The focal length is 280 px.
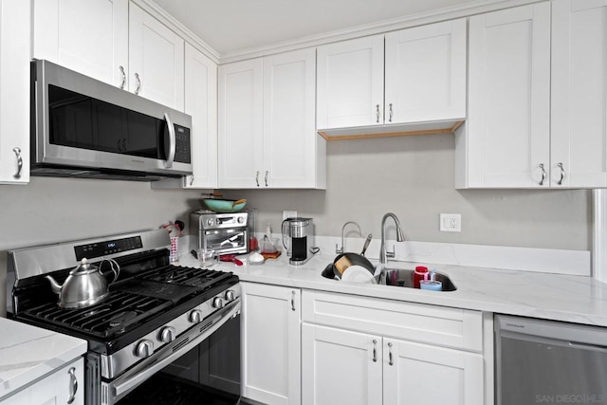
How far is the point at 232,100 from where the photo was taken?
212 centimetres

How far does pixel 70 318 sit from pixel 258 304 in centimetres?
89

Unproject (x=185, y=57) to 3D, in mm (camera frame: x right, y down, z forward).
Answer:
(-784, -963, 1839)

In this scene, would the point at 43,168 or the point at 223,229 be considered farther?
the point at 223,229

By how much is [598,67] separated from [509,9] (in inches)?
21.0

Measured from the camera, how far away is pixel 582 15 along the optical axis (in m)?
1.39

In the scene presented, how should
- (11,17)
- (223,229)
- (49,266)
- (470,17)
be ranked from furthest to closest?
(223,229) → (470,17) → (49,266) → (11,17)

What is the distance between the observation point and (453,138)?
187 centimetres

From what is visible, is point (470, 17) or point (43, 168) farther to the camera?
point (470, 17)

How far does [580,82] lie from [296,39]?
1.62 m

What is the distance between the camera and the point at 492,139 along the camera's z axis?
1541 mm

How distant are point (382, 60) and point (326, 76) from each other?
0.36 metres

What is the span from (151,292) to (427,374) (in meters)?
1.40

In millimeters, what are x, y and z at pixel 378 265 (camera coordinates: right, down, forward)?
(510, 423, 1872)

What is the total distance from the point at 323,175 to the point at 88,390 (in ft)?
5.57

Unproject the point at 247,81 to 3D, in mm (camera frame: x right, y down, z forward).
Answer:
(-423, -909, 2074)

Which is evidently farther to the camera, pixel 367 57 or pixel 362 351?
pixel 367 57

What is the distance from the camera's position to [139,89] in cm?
150

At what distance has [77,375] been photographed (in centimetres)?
94

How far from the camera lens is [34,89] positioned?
1.04m

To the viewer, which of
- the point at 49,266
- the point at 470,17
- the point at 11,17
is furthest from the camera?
the point at 470,17

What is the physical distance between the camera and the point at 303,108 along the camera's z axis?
6.30 ft

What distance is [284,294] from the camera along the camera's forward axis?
1.61 meters
